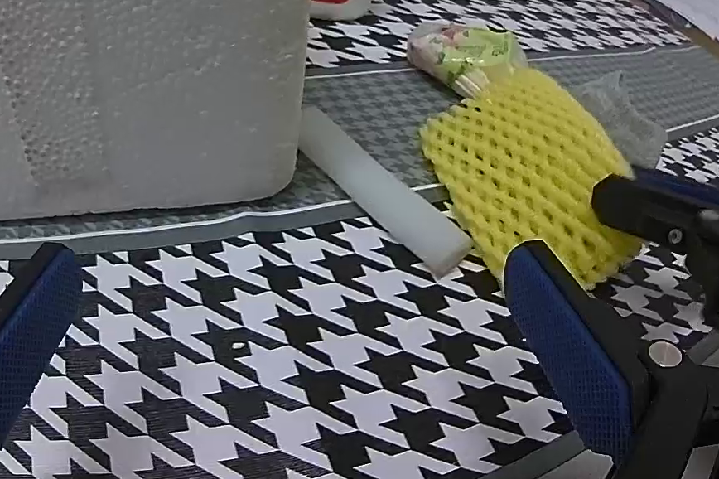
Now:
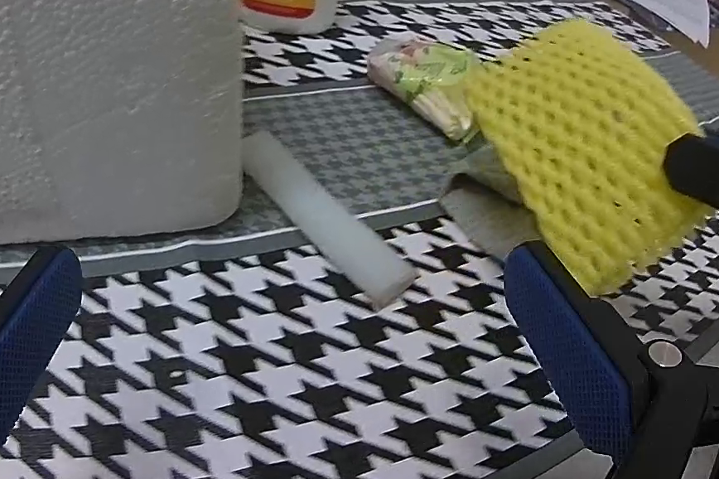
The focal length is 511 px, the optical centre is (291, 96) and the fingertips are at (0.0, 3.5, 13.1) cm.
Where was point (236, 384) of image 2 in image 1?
[300, 354]
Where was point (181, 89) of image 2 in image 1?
[250, 49]
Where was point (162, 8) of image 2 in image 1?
out of view
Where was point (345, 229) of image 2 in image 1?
[401, 201]
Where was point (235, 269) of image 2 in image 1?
[292, 240]
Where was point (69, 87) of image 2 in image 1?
[136, 44]
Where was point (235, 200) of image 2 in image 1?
[290, 173]
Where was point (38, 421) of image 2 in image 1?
[89, 398]
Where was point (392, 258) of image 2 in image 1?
[449, 229]
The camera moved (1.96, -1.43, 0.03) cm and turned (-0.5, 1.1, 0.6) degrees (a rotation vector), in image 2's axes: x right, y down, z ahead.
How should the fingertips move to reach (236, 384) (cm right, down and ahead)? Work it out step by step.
Match in image 1: (300, 354)
Lens distortion: too large to triangulate
Depth ≈ 15.3 cm
Right of the camera ≈ -1.9 cm
Down from the camera ≈ 9.8 cm
From the fingertips = (right, down, depth) − fingertips = (-1.9, 9.8, 15.3) − (0.0, 3.5, 13.1) = (-1.9, 6.3, 2.2) cm
Between the fingers? no
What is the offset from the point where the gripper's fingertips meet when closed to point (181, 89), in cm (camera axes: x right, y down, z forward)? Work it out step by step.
Match in image 1: (250, 49)
Lens distortion: small
Corrected for the turn = (250, 49) rotated by (0.5, -1.1, -0.6) degrees = (240, 45)
Disparity in x = 240 − 181 = 59 px
Pixels from centre = 240 − 291 = -51 px
Depth = (focal length × move right − pixels from centre × move ahead) ÷ disparity = (511 × 1.96 − (-51) × 0.03) ÷ 59 = (1001.56 − (-1.53)) ÷ 59 = 1003.09 ÷ 59 = 17.0 cm
Right of the camera = (x − centre x) × depth ÷ focal length = (181 − 291) × 17.0 ÷ 511 = -3.7 cm
Down from the camera = (y − centre y) × depth ÷ focal length = (89 − 96) × 17.0 ÷ 511 = -0.2 cm
From the fingertips = (right, down, depth) − fingertips = (-3.7, -0.2, 17.0) − (0.0, 3.5, 13.1) = (-3.7, -3.7, 3.9) cm
Between the fingers? no
